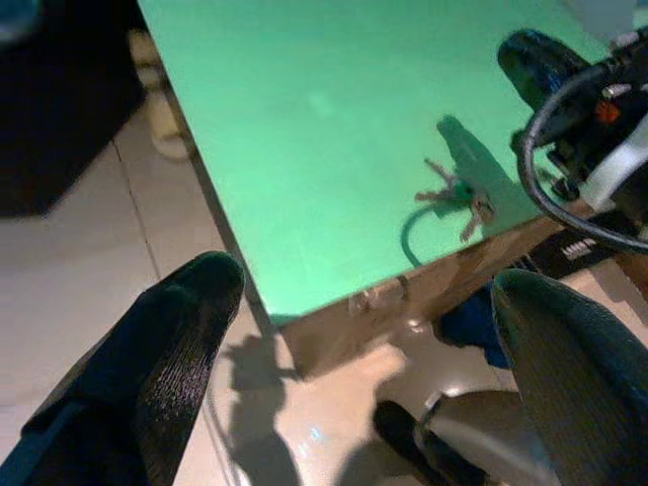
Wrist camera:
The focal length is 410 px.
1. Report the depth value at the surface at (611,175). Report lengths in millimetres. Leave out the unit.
201
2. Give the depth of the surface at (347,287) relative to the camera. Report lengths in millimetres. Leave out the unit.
282
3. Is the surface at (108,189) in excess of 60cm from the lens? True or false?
true
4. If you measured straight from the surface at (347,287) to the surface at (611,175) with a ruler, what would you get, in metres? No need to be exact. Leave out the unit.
0.16
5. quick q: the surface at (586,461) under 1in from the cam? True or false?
false
